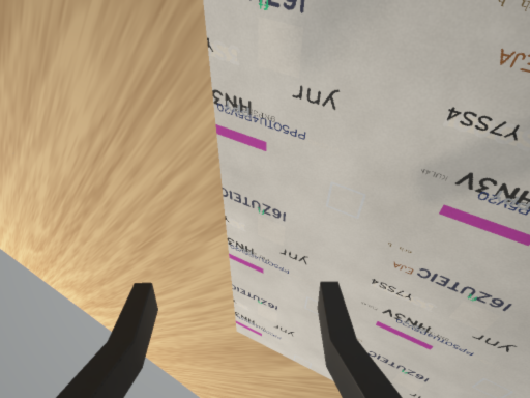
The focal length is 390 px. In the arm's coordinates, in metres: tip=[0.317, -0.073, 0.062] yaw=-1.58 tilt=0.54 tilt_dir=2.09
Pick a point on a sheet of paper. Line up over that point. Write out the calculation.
Sheet of paper: at (381, 181)
Going straight down, the gripper lands at: (291, 206)
Offset right in the image ≈ 0.035 m
Offset up in the image ≈ 0.033 m
Image right, in the arm's axes = (cos(yaw), sin(yaw)) = (cos(-1.58), sin(-1.58)) = (-0.009, -1.000)
Image up, in the arm's axes = (-sin(yaw), cos(yaw)) = (1.000, -0.009)
Move = offset right * image right + offset up * image up = 0.035 * (-0.009, -1.000) + 0.033 * (1.000, -0.009) = (0.033, -0.035) m
Target = tip + move = (0.317, -0.073) + (0.033, -0.035) = (0.350, -0.108) m
Length of the move = sqrt(0.033^2 + (-0.035)^2) = 0.048 m
Lined up already (within 0.02 m)? 0.048 >= 0.02, so no
